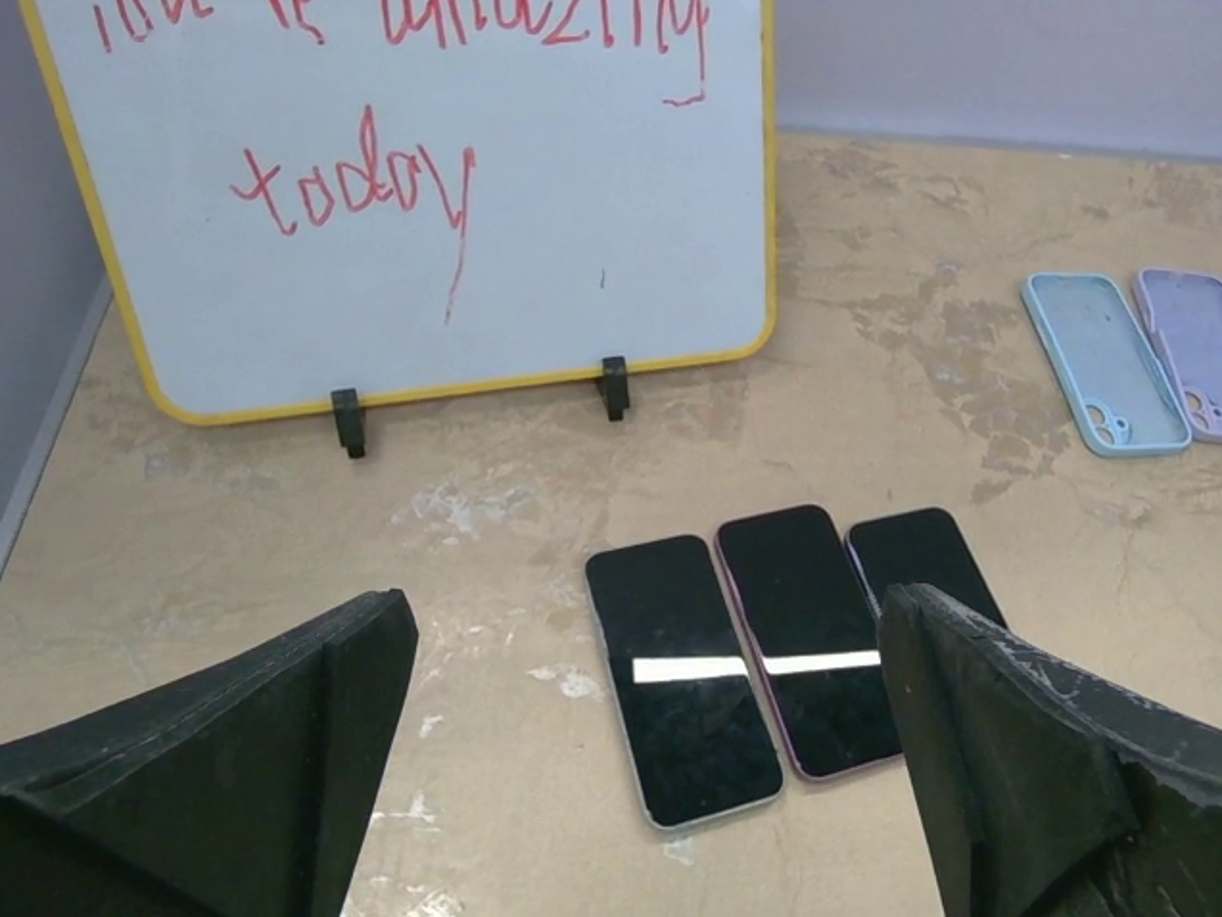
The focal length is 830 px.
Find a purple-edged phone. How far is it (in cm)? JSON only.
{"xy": [797, 589], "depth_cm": 44.9}
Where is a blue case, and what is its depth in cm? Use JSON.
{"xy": [1102, 355], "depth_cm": 57.4}
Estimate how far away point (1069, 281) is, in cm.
60.9
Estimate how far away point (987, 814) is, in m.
0.103
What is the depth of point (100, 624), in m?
0.402
